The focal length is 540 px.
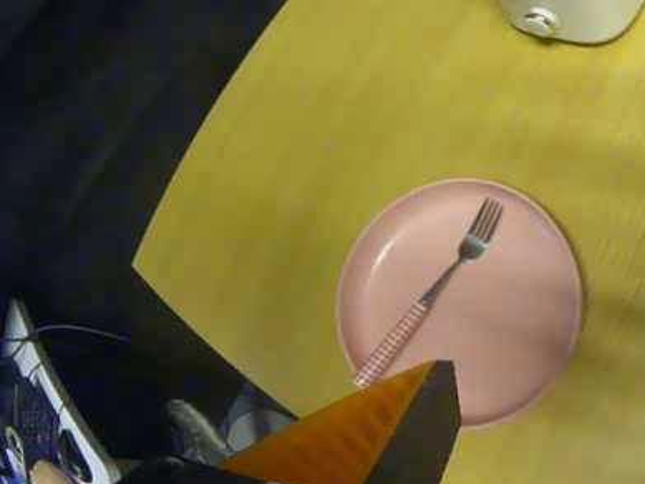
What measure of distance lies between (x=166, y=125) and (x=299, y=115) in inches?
24.50

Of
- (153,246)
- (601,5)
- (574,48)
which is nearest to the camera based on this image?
(601,5)

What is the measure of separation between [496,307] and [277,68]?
45.4cm

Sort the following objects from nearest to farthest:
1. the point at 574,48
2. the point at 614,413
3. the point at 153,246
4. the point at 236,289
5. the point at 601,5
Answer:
the point at 614,413
the point at 601,5
the point at 574,48
the point at 236,289
the point at 153,246

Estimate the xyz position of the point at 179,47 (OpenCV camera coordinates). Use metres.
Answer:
(-0.338, -0.425, 1.062)

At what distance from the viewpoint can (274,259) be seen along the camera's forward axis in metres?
0.548

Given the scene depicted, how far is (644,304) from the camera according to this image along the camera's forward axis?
1.031 ft

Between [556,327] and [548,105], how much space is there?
0.705 feet

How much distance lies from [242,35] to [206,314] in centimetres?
78.5

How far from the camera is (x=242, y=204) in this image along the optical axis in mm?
606

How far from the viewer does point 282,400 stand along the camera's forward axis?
49.6 centimetres

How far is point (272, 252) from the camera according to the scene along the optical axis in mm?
552

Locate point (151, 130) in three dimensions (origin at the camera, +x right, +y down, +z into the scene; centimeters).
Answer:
(-38.4, -23.9, 110.5)

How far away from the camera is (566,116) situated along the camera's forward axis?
0.397 meters

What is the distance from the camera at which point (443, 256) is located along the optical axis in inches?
16.51

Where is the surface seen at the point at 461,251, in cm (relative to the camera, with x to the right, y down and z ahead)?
(10.7, 0.8, 41.0)

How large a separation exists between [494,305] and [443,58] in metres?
0.288

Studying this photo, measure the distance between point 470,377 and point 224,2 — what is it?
3.320ft

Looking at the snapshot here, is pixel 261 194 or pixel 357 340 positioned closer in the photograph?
pixel 357 340

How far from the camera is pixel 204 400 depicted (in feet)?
4.897

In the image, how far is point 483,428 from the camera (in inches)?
14.47

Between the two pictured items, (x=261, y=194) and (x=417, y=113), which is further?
(x=261, y=194)

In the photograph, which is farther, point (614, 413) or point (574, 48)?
point (574, 48)
